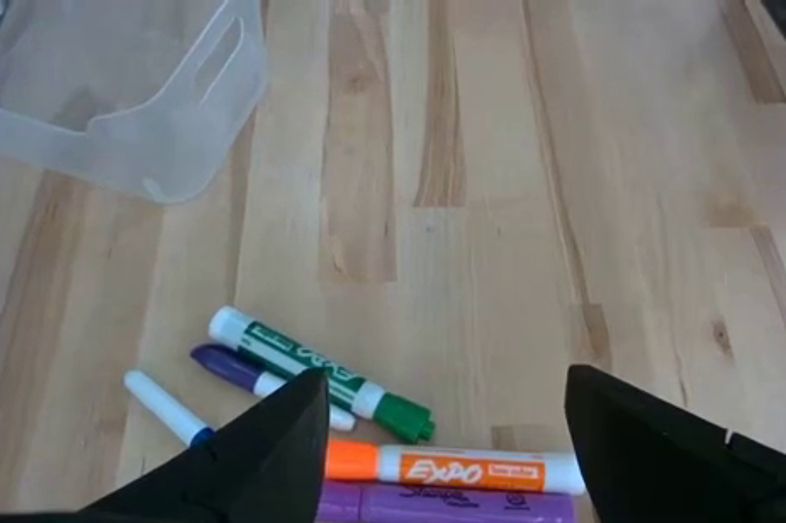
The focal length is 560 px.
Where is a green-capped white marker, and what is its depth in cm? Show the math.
Position in the image: (235, 330)
Endpoints: (212, 318), (432, 433)
Size in the image = sqrt((432 - 212)^2 + (433 - 318)^2) = 248 px
True size: about 12.1 cm
Depth = focal length * true size / size in the image = 560 * 12.1 / 248 = 27.3 cm
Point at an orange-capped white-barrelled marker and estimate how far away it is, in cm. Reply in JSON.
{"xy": [533, 472], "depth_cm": 24.2}
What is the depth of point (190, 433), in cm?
25.5
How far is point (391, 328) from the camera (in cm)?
28.9
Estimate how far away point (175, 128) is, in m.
0.278
